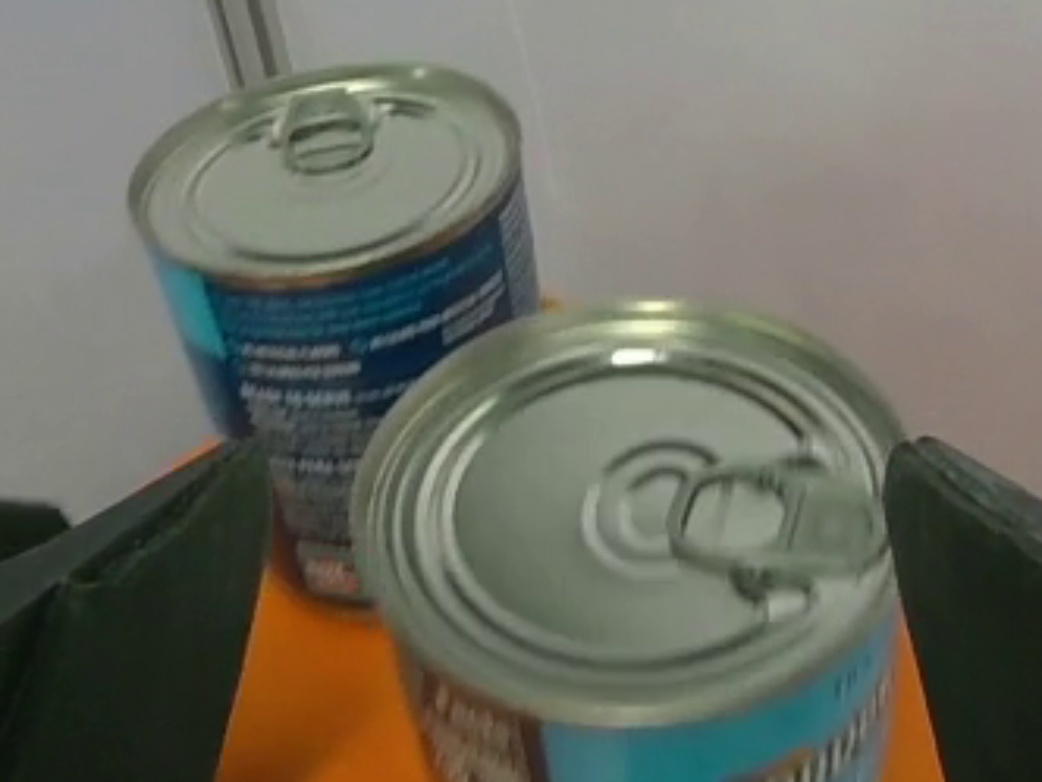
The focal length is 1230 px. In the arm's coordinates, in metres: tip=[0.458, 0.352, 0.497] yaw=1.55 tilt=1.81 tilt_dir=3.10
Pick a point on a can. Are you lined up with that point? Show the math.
Can: pixel (619, 532)
Where the gripper would land, going straight down: (597, 630)
Offset right in the picture ≈ 0.004 m
Offset up in the picture ≈ 0.018 m
Picture right, in the arm's axes = (cos(yaw), sin(yaw)) = (cos(1.55), sin(1.55)) = (0.021, 1.000)
Picture up, in the arm's axes = (-sin(yaw), cos(yaw)) = (-1.000, 0.021)
Move = offset right · picture right + offset up · picture up = 0.004 · (0.021, 1.000) + 0.018 · (-1.000, 0.021) = (-0.018, 0.004) m
Goal = tip + move = (0.458, 0.352) + (-0.018, 0.004) = (0.440, 0.356) m
Distance to move = √((-0.018)² + 0.004²) = 0.018 m
Lined up (within 0.02 m)? 0.018 < 0.02, so yes
